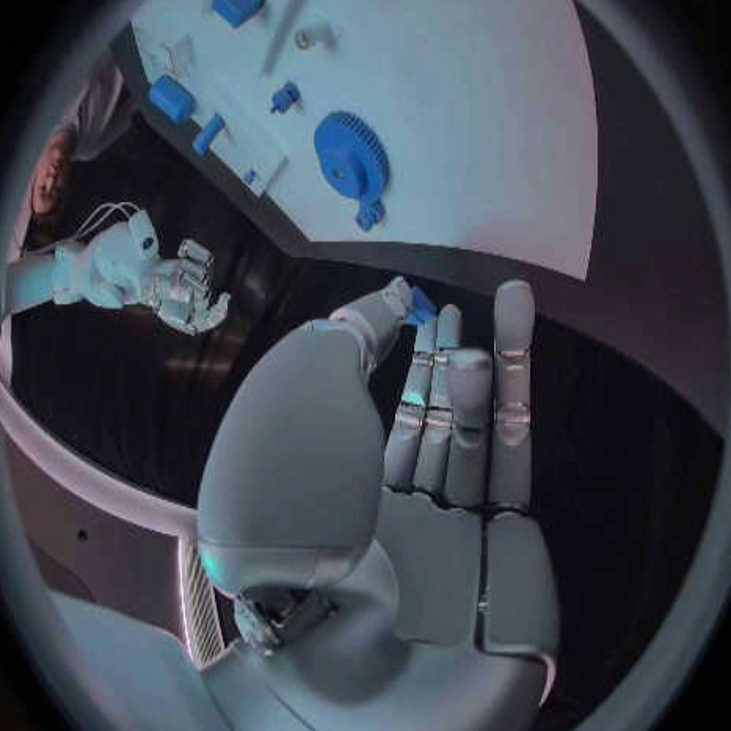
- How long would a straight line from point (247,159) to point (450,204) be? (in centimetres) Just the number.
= 24
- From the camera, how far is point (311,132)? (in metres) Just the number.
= 0.13
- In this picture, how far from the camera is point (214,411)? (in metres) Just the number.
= 1.25
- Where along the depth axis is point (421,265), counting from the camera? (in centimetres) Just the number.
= 20
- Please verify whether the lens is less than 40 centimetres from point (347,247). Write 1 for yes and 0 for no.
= 1
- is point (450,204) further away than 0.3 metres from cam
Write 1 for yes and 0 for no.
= 0
